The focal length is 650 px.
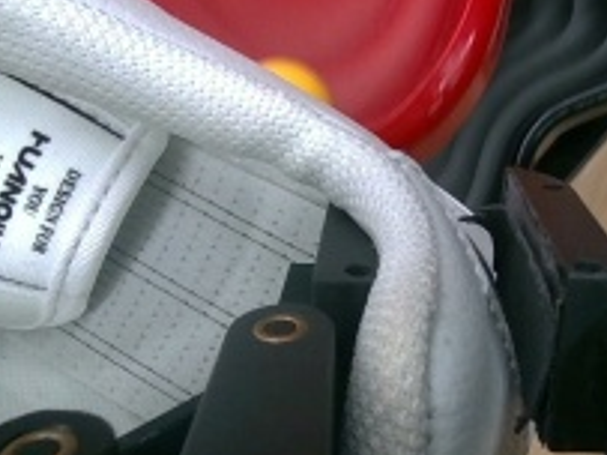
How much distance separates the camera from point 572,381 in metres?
0.08

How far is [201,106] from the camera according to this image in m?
0.10

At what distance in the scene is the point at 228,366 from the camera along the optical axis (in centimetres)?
7.2

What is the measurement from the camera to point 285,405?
0.07m

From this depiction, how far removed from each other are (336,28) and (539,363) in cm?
16.8

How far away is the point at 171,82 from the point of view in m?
0.10

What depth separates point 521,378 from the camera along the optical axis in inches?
3.59

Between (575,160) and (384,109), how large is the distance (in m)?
0.33

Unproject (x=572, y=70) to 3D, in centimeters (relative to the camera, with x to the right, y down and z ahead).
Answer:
(17.8, -10.4, 40.9)

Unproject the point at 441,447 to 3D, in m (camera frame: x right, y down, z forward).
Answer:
(0.016, 0.026, 0.074)

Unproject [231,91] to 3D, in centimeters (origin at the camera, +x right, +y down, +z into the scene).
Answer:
(-1.0, -2.0, 10.0)

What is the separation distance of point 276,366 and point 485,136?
0.37m

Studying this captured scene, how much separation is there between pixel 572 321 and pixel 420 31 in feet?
0.52

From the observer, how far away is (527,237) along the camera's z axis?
9.3 centimetres

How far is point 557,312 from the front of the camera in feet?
0.26

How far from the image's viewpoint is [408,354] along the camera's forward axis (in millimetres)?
78

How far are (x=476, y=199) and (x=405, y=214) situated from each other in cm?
33.2
